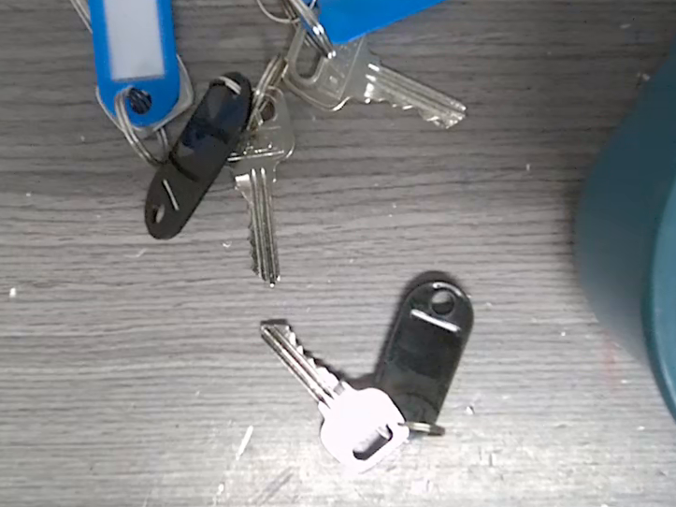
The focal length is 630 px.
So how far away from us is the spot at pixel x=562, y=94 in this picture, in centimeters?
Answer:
18.4 cm
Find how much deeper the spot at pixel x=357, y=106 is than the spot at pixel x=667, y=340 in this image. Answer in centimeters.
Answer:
5.5 cm
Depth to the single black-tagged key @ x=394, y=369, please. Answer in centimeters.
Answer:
19.0 cm
